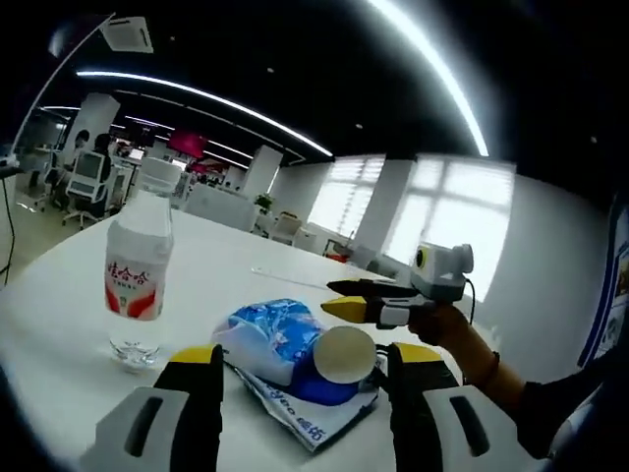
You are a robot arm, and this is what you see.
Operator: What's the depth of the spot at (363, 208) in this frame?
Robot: 3.63 m
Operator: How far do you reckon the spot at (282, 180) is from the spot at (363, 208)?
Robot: 3.58 m
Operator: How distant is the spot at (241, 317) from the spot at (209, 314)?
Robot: 0.11 m
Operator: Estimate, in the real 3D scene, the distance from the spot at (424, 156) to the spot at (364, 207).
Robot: 1.43 m
